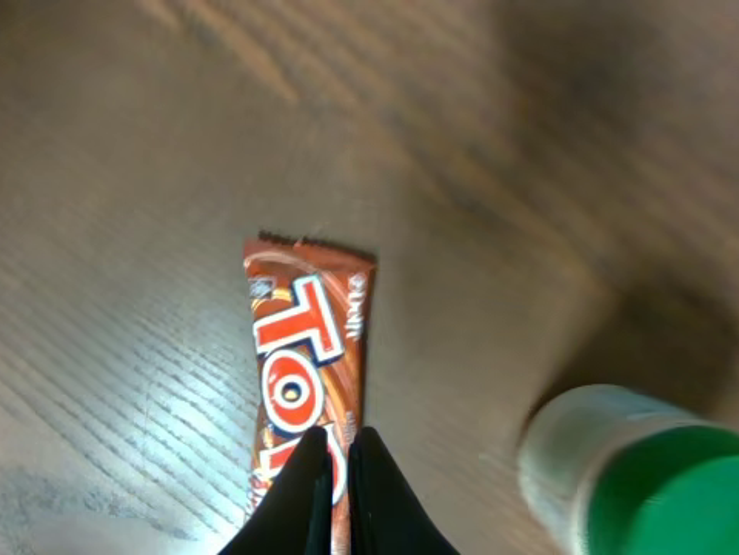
point-to-point distance the jar near (670, 477)–the point at (334, 182) - 15.1 centimetres.
measured depth of the candy bar near (308, 332) - 19.2 centimetres.
distance camera to the jar near (670, 477) - 13.7 centimetres.
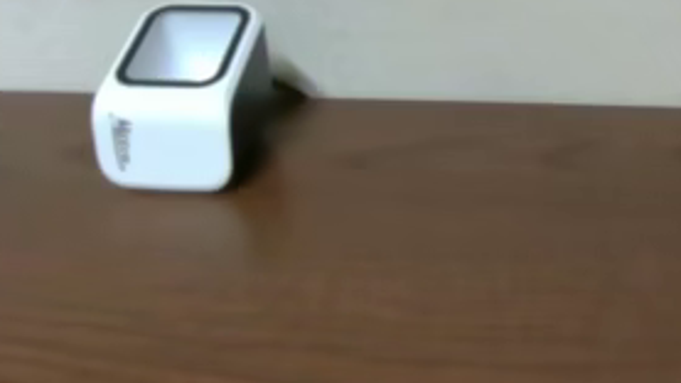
point-to-point distance the point at (367, 207)–the scanner near (180, 96) - 12.9 centimetres.
measured depth of the point at (667, 286) - 38.8 centimetres.
distance camera to the scanner near (180, 96) - 49.7 centimetres.
